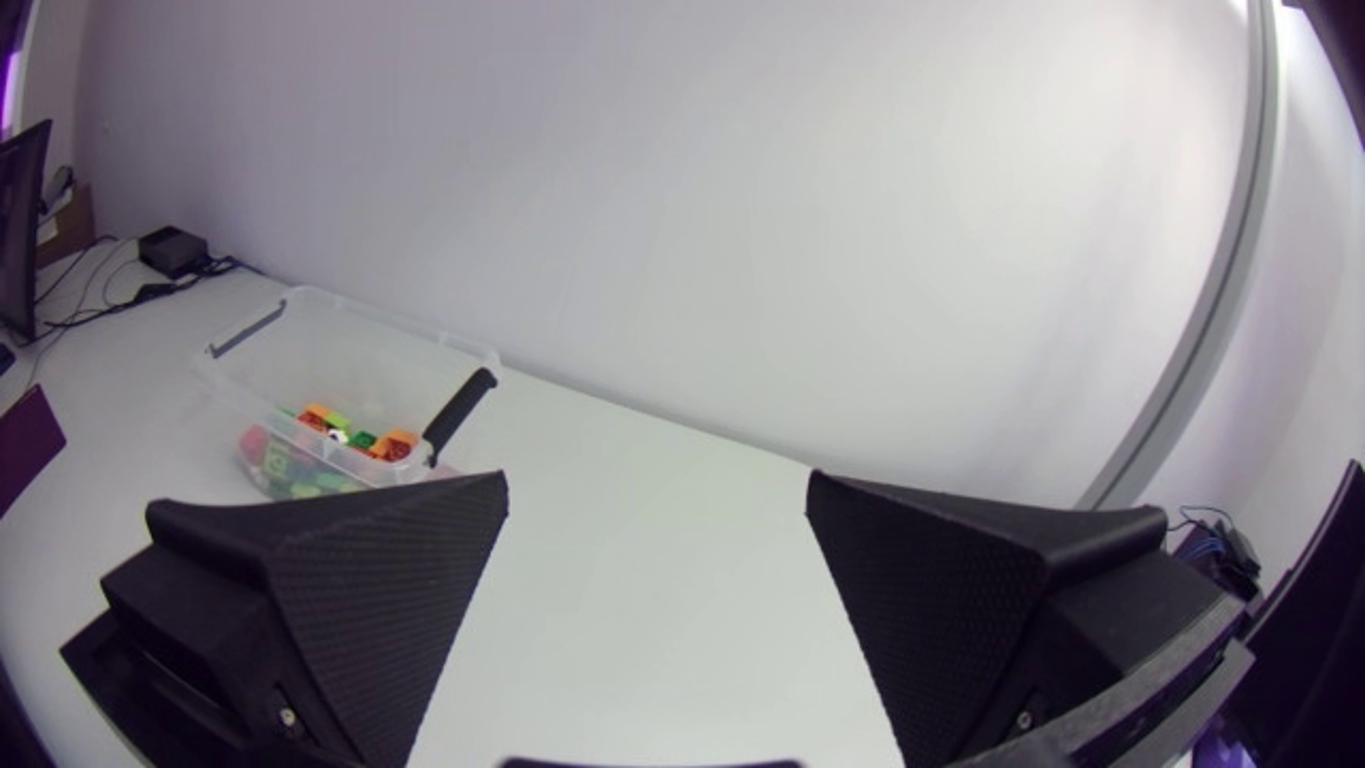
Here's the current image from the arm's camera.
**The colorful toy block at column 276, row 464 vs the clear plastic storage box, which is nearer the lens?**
The colorful toy block

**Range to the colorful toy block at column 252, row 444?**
33.7 centimeters

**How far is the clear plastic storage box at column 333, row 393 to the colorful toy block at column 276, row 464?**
15.4 centimeters

